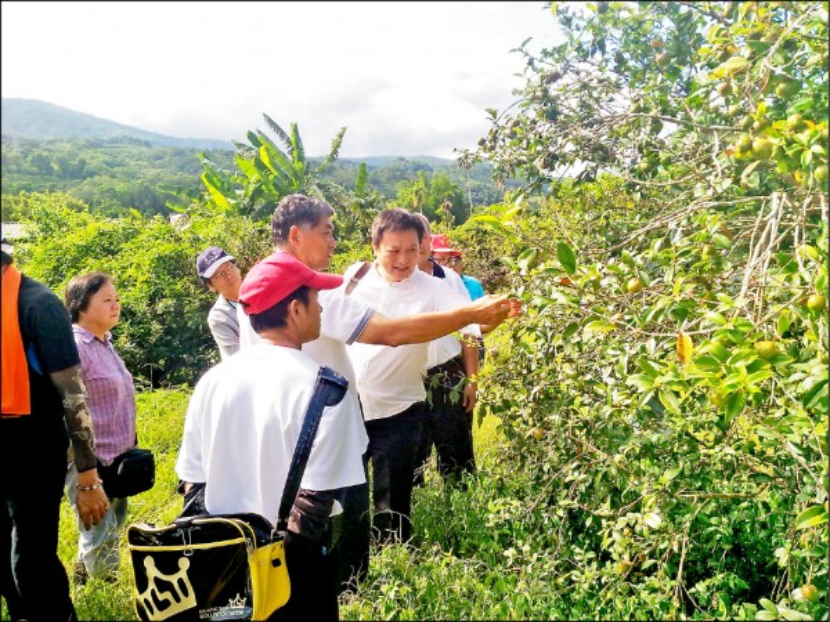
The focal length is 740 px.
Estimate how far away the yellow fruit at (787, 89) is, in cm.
203.9
